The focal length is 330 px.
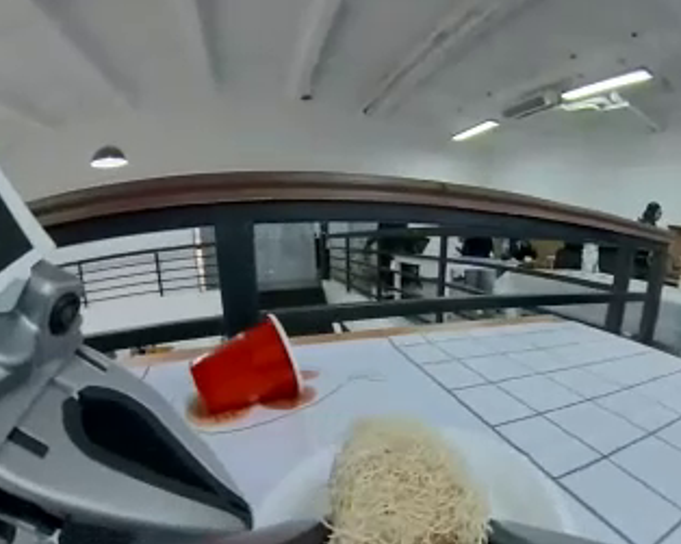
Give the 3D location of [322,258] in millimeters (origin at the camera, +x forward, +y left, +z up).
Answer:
(6799, 370, 264)

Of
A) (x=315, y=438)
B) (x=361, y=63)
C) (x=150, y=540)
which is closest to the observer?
(x=150, y=540)

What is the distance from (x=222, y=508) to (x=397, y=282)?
3.660 m

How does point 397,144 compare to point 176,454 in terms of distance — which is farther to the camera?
point 397,144

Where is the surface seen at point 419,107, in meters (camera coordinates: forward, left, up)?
(5.891, -1.306, 3.059)

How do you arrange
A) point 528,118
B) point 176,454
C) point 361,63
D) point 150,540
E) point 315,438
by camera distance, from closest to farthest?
1. point 150,540
2. point 176,454
3. point 315,438
4. point 361,63
5. point 528,118

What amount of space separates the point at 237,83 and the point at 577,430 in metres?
6.682

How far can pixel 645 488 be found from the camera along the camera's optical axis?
113 millimetres

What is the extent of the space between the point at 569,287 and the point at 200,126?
6.294 m

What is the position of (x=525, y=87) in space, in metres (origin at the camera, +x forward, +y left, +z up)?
(4.214, -2.468, 2.832)

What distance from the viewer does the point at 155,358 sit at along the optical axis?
0.410 metres

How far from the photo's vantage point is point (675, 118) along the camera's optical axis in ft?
9.789

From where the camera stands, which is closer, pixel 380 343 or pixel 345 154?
pixel 380 343

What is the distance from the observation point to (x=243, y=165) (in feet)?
19.964

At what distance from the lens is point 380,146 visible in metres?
6.376

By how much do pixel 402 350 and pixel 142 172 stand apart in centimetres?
673.6

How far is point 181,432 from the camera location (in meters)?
0.146

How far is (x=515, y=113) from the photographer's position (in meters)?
4.264

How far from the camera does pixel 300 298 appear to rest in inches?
241.61

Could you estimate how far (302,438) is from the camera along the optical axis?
0.221m

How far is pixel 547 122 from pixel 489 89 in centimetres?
143.3

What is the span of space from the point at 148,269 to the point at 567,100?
7.124 m

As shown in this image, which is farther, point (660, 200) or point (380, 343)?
point (660, 200)
